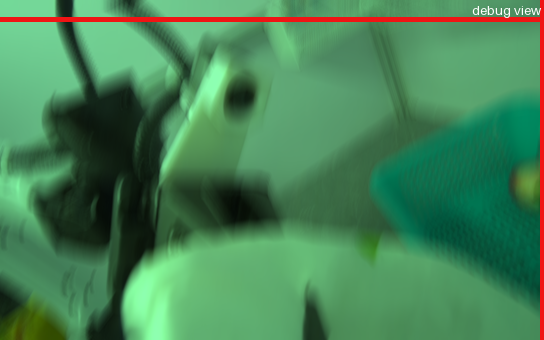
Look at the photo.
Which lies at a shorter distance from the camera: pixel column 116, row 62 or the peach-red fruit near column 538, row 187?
peach-red fruit near column 538, row 187
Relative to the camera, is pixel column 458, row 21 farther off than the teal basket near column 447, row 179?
yes
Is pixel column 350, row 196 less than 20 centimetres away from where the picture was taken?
no
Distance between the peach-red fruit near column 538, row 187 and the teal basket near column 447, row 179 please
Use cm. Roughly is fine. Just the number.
11
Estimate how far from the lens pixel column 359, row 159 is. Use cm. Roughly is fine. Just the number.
67
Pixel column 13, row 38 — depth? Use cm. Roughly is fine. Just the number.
57
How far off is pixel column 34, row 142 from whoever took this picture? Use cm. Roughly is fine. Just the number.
62
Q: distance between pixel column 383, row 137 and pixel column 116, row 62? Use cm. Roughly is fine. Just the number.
66
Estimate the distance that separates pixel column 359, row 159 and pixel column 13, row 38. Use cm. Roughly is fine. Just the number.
77
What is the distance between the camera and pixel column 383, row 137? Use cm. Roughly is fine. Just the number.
69
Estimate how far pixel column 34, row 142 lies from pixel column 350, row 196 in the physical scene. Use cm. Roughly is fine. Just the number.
69
